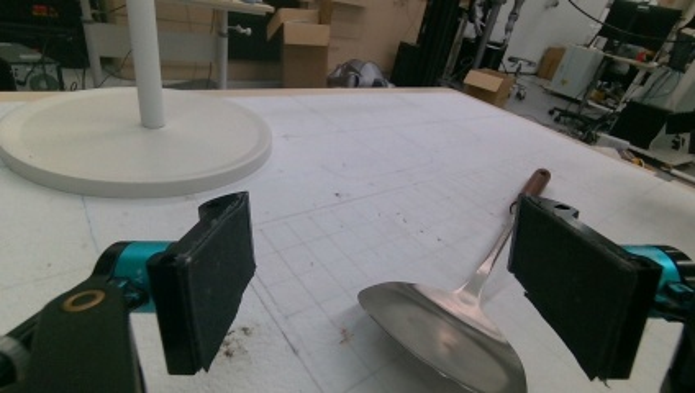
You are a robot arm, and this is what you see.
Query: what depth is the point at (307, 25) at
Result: Maybe 2.14 m.
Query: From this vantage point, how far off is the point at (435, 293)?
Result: The camera is 0.20 m from the point at (435, 293).
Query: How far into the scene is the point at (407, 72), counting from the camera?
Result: About 3.25 m.
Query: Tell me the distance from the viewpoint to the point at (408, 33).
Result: Looks like 3.41 m.
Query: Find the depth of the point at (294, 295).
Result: Around 0.20 m.
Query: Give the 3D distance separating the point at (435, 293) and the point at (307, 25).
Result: The distance is about 2.24 m.
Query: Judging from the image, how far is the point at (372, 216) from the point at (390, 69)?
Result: They're about 3.47 m apart.
